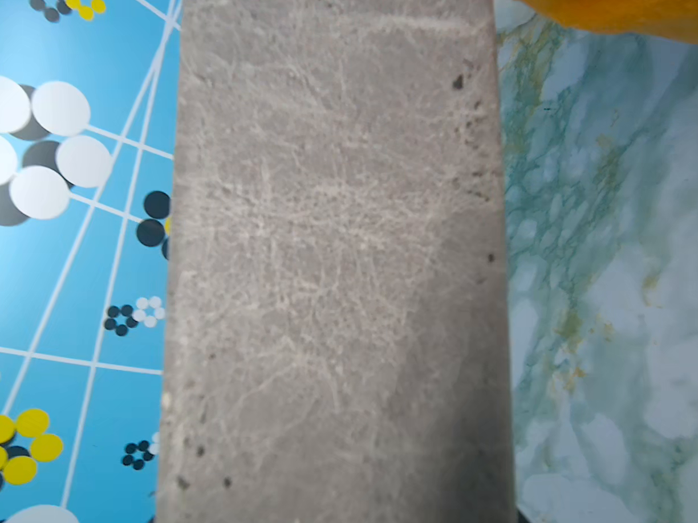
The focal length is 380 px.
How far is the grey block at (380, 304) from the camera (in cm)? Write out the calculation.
Real size ≈ 6.1 cm
Opposite edges: (170, 304), (505, 304)
Size in the image = 505 - 170 = 335 px
Depth = focal length × real size / size in the image = 380 × 6.1 / 335 = 6.9 cm
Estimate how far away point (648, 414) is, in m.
0.234
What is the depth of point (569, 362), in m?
0.284
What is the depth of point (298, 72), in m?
0.074
